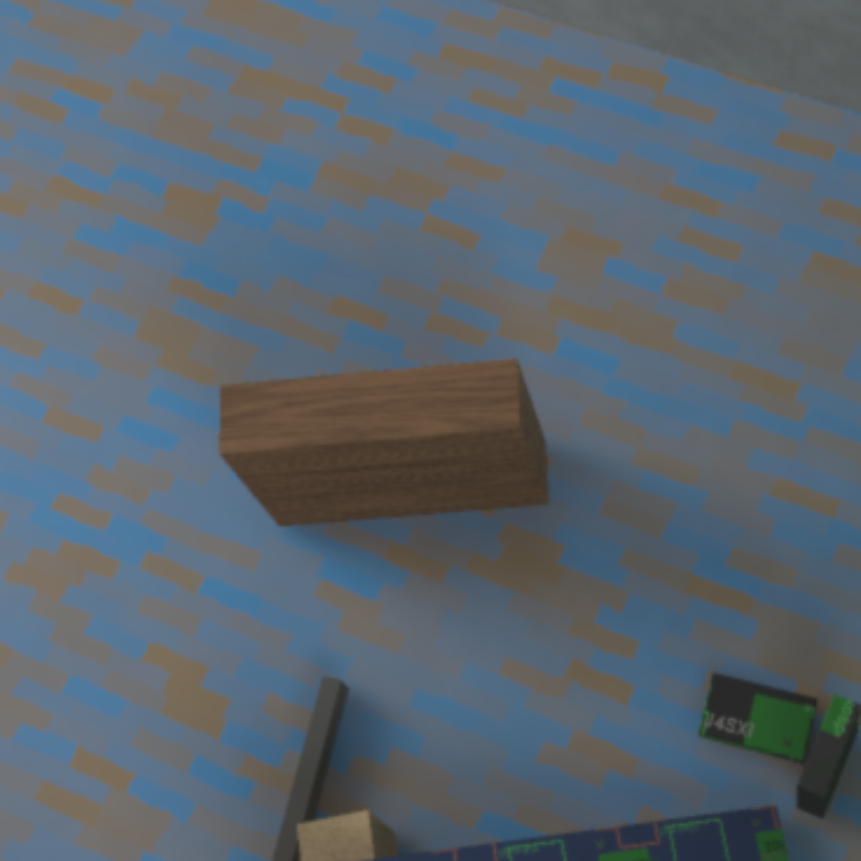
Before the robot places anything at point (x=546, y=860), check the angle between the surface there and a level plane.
20°
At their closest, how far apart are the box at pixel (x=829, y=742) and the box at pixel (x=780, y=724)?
0.5 cm
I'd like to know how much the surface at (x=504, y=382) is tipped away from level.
2°
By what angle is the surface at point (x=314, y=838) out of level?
0°
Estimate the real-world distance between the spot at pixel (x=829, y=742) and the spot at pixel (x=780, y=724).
6.1 cm
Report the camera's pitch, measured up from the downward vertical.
24°
